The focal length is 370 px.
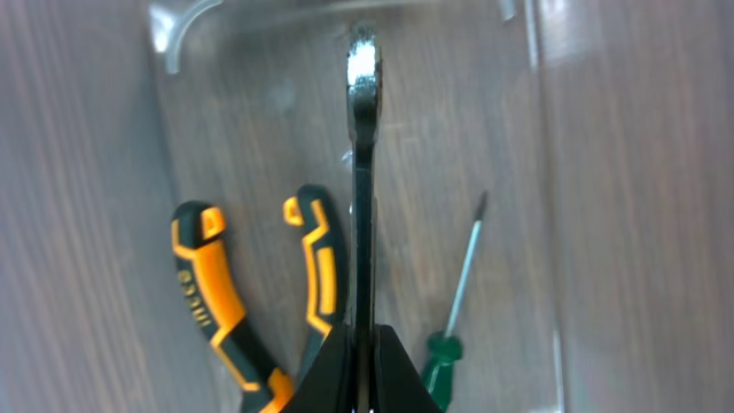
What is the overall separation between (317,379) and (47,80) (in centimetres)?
18.7

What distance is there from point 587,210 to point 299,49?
14.6 cm

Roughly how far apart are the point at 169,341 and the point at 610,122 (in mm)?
228

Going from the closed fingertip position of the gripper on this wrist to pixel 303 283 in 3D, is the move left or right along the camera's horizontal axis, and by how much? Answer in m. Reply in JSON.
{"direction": "left", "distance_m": 0.028}

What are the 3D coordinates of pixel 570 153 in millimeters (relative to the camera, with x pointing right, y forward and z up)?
(91, 164, 23)

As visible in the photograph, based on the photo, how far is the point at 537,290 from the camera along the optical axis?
172mm

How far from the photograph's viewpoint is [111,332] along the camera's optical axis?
0.179m

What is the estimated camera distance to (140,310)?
17.7 cm

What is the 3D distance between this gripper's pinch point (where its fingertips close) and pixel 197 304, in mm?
87

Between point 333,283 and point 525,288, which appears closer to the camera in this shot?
point 333,283

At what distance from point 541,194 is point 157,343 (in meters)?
0.194

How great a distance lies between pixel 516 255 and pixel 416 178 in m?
0.058

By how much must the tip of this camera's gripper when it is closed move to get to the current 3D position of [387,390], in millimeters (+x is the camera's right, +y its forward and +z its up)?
(4, -34, 4)

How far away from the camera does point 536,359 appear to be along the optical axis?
6.93 inches

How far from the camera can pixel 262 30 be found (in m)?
0.160

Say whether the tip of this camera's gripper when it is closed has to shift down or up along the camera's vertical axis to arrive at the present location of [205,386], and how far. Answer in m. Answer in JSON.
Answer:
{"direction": "down", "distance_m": 0.054}

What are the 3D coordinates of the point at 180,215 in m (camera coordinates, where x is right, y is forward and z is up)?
(-0.073, 0.148, -0.004)

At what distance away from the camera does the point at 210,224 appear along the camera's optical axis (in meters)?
0.152

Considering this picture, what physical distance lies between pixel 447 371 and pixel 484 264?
0.051 m

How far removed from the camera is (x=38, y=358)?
182mm

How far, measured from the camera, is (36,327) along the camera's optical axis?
17.9 cm

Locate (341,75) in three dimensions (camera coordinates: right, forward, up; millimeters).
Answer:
(-10, 162, 57)

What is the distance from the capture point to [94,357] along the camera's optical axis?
0.181 meters
